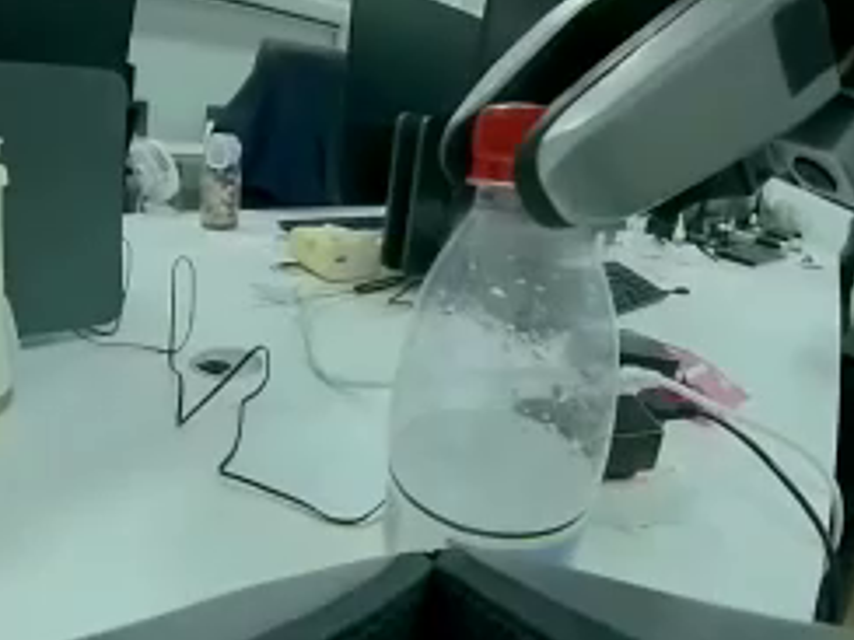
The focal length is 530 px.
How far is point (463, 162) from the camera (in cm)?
14.3
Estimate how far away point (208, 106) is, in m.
3.402
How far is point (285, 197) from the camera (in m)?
1.298
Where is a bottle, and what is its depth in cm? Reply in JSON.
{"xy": [505, 379], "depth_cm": 12.4}
